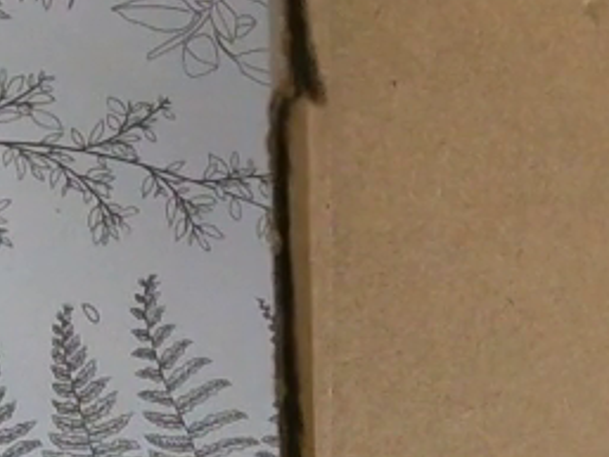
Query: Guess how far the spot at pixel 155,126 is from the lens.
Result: 20.5 cm.
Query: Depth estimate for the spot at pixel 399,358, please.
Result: 15.3 cm.
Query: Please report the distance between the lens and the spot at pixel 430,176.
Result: 14.7 cm.
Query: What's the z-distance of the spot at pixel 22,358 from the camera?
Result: 20.3 cm.
